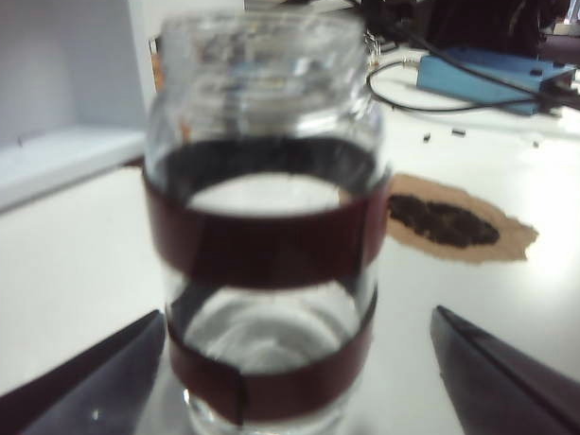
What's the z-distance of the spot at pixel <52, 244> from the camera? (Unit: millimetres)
About 256 mm.

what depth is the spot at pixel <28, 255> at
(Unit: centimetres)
That's 24.8 cm.

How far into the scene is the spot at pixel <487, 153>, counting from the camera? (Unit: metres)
Roughly 0.367 m.

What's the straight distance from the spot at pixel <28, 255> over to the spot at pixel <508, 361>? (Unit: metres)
Roughly 0.254 m in a straight line.

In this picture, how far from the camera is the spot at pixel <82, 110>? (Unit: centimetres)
Depth: 30.7 cm.

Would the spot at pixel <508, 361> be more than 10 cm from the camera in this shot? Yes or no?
no

